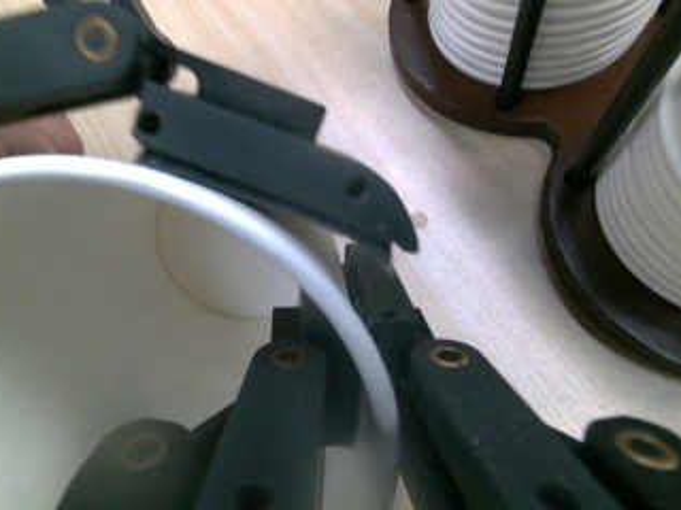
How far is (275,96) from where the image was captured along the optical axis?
69mm

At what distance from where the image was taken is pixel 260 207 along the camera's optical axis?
0.06 meters

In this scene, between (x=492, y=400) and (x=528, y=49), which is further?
(x=528, y=49)

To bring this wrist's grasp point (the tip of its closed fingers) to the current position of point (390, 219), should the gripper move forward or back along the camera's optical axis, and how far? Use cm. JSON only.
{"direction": "back", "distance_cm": 5.2}

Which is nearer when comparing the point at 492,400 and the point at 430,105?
the point at 492,400

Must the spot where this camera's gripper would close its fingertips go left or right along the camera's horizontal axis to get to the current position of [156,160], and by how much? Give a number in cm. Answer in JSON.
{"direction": "left", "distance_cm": 2.3}

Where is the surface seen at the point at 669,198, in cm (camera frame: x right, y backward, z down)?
(7.8, -11.6, -1.3)

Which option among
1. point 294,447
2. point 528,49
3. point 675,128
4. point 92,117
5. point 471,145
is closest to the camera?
point 294,447

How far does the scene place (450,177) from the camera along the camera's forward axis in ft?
0.58

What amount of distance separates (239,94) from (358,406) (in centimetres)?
5.0

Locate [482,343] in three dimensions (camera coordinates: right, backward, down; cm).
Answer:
(4.6, -15.6, 2.9)

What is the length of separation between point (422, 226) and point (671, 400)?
0.09 metres

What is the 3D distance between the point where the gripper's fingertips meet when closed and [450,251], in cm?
6.8

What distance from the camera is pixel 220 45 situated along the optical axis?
215 millimetres

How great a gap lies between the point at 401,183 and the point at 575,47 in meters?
0.07

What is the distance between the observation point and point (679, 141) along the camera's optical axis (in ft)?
0.36

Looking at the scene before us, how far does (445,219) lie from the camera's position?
0.564 ft

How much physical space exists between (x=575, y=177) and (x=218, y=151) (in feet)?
0.43

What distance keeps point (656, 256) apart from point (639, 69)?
0.05 meters

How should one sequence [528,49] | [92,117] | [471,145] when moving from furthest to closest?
1. [92,117]
2. [471,145]
3. [528,49]

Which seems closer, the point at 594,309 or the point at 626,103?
the point at 626,103

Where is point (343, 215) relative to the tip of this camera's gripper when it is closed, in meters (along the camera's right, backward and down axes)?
(0.002, 0.052, -0.012)

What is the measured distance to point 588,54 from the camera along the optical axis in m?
0.15

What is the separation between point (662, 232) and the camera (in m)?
0.12

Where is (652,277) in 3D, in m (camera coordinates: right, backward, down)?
(0.088, -0.139, 0.006)

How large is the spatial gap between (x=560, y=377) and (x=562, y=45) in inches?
4.07

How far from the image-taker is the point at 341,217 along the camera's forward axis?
61 mm
